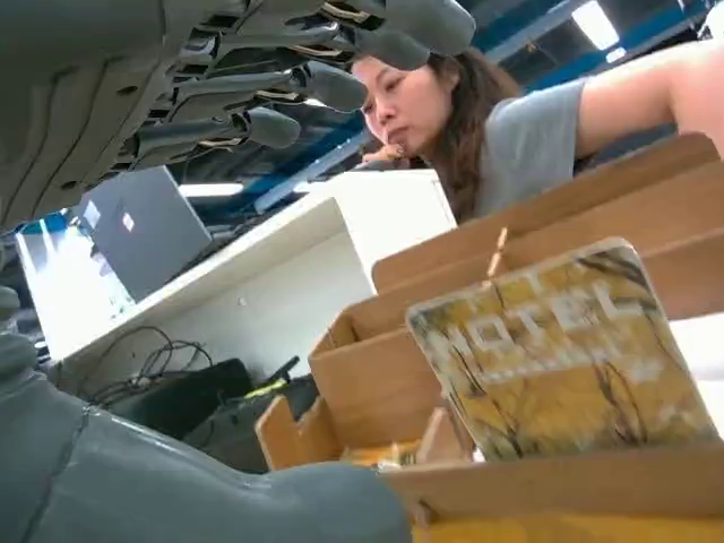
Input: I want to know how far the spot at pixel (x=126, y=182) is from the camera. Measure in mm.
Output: 655
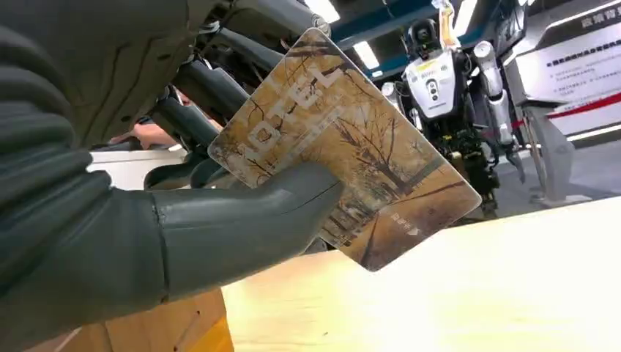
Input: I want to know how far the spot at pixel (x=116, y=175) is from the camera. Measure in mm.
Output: 462
